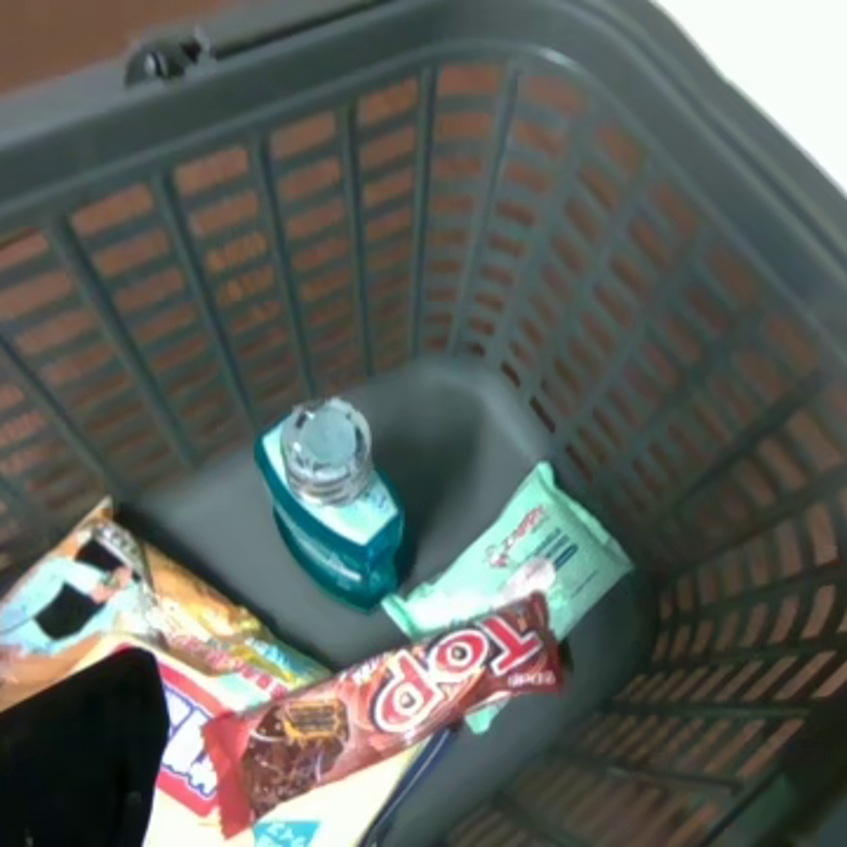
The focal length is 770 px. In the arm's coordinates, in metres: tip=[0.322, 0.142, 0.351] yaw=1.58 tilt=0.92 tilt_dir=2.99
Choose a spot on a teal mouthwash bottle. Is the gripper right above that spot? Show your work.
Teal mouthwash bottle: pixel (337, 514)
Going straight down, the gripper lands at: (386, 760)
Offset right in the picture: about -0.032 m
Offset up in the picture: about 0.086 m
Picture right, in the arm's axes = (cos(yaw), sin(yaw)) = (cos(1.58), sin(1.58)) = (-0.009, 1.000)
Picture up, in the arm's axes = (-sin(yaw), cos(yaw)) = (-1.000, -0.009)
Move = offset right * picture right + offset up * picture up = -0.032 * (-0.009, 1.000) + 0.086 * (-1.000, -0.009) = (-0.086, -0.033) m
Goal = tip + move = (0.322, 0.142) + (-0.086, -0.033) = (0.236, 0.109) m
Distance to move = sqrt((-0.086)^2 + (-0.033)^2) = 0.092 m
Lined up (within 0.02 m)? 0.092 >= 0.02, so no
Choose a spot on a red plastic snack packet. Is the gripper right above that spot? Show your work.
Red plastic snack packet: pixel (299, 742)
Going straight down, the gripper lands at: (386, 760)
Offset right in the picture: about -0.040 m
Offset up in the picture: about 0.006 m
Picture right, in the arm's axes = (cos(yaw), sin(yaw)) = (cos(1.58), sin(1.58)) = (-0.009, 1.000)
Picture up, in the arm's axes = (-sin(yaw), cos(yaw)) = (-1.000, -0.009)
Move = offset right * picture right + offset up * picture up = -0.040 * (-0.009, 1.000) + 0.006 * (-1.000, -0.009) = (-0.006, -0.040) m
Goal = tip + move = (0.322, 0.142) + (-0.006, -0.040) = (0.316, 0.102) m
Distance to move = sqrt((-0.006)^2 + (-0.040)^2) = 0.040 m
Lined up (within 0.02 m)? 0.040 >= 0.02, so no
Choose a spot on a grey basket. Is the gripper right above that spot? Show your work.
Grey basket: pixel (419, 184)
Going straight down, the gripper lands at: (386, 760)
Offset right in the picture: about -0.012 m (as if seen from straight overhead; perspective puts the point's pixel right of the landing spot)
Offset up in the picture: about 0.237 m
Picture right, in the arm's axes = (cos(yaw), sin(yaw)) = (cos(1.58), sin(1.58)) = (-0.009, 1.000)
Picture up, in the arm's axes = (-sin(yaw), cos(yaw)) = (-1.000, -0.009)
Move = offset right * picture right + offset up * picture up = -0.012 * (-0.009, 1.000) + 0.237 * (-1.000, -0.009) = (-0.237, -0.014) m
Goal = tip + move = (0.322, 0.142) + (-0.237, -0.014) = (0.085, 0.128) m
Distance to move = sqrt((-0.237)^2 + (-0.014)^2) = 0.237 m
Lined up (within 0.02 m)? 0.237 >= 0.02, so no
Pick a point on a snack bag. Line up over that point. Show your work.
Snack bag: pixel (547, 551)
Going straight down, the gripper lands at: (386, 760)
Offset right in the picture: about 0.078 m
Offset up in the picture: about 0.107 m
Picture right, in the arm's axes = (cos(yaw), sin(yaw)) = (cos(1.58), sin(1.58)) = (-0.009, 1.000)
Picture up, in the arm's axes = (-sin(yaw), cos(yaw)) = (-1.000, -0.009)
Move = offset right * picture right + offset up * picture up = 0.078 * (-0.009, 1.000) + 0.107 * (-1.000, -0.009) = (-0.108, 0.077) m
Goal = tip + move = (0.322, 0.142) + (-0.108, 0.077) = (0.214, 0.219) m
Distance to move = sqrt((-0.108)^2 + 0.077^2) = 0.133 m
Already lined up (within 0.02 m)? 0.133 >= 0.02, so no
